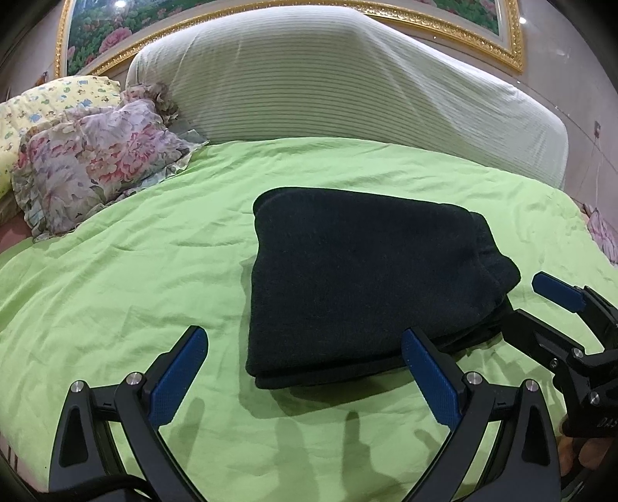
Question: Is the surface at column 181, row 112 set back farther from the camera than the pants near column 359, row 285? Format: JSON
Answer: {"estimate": true}

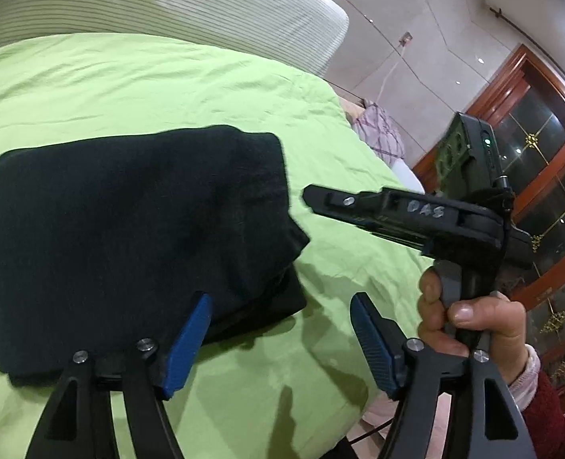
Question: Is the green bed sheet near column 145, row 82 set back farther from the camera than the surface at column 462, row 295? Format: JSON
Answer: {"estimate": true}

